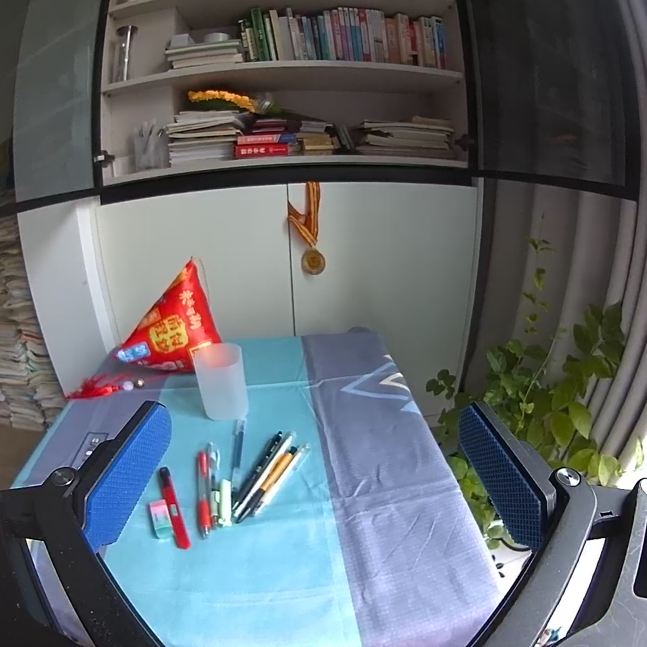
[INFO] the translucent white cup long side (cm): 11.2
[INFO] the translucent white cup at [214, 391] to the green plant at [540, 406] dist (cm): 59.6
